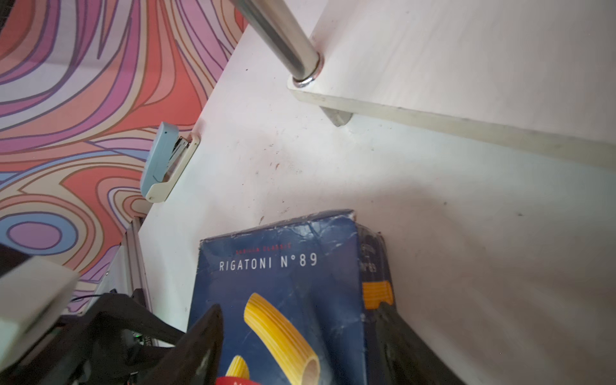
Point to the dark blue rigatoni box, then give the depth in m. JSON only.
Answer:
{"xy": [277, 283], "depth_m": 0.131}

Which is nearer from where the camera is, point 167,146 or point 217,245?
point 217,245

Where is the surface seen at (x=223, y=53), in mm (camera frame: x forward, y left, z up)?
(501, 168, 301)

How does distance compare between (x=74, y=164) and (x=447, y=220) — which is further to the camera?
(x=74, y=164)

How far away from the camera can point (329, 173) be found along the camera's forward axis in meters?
0.213

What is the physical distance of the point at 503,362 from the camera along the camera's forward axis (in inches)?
4.23

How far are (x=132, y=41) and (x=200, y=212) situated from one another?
0.343 meters

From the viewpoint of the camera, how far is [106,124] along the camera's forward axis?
438 millimetres

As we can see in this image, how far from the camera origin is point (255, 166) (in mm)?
293

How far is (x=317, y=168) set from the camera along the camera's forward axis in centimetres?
22.5

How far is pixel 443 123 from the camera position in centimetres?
10.7

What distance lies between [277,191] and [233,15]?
0.453 meters

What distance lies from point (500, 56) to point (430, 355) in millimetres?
118

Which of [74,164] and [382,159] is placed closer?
[382,159]

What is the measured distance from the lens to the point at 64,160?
16.65 inches

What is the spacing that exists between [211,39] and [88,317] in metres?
0.515

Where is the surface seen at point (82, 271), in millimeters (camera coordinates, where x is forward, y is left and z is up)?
(519, 514, -180)

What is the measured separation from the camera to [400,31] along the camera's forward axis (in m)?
0.132
